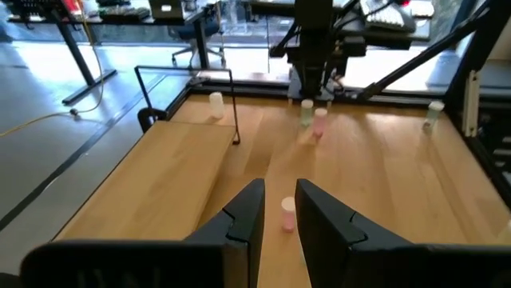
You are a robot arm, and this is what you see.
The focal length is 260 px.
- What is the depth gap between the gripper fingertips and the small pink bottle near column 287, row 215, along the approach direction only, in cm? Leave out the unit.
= 23.8
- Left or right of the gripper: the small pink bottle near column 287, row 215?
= right
